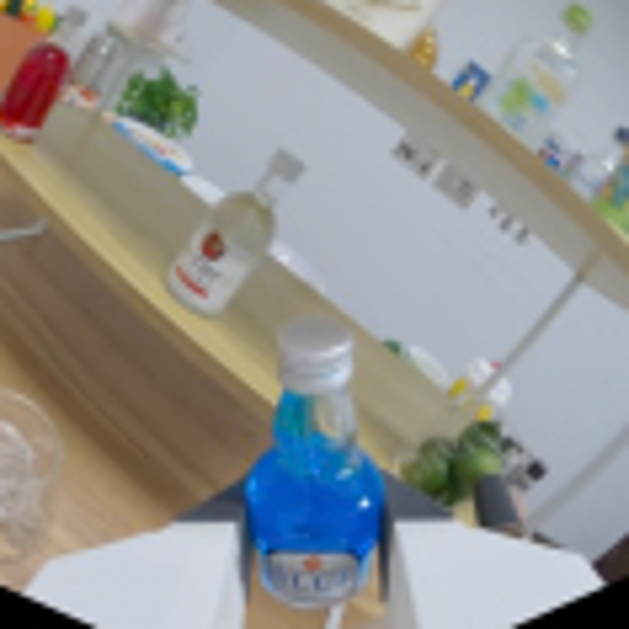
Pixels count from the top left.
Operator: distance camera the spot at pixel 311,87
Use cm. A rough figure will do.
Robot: The camera is 190 centimetres from the spot at pixel 311,87.
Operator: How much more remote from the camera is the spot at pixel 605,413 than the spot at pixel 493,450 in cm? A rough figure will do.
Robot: I'd say 178 centimetres.
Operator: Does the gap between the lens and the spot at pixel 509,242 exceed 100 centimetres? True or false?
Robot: True.
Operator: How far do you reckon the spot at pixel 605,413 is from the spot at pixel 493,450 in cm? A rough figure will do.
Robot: Roughly 231 centimetres.
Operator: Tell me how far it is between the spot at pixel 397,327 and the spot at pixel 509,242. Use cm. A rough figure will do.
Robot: About 64 centimetres.
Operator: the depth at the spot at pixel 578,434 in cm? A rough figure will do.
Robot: Roughly 208 centimetres.
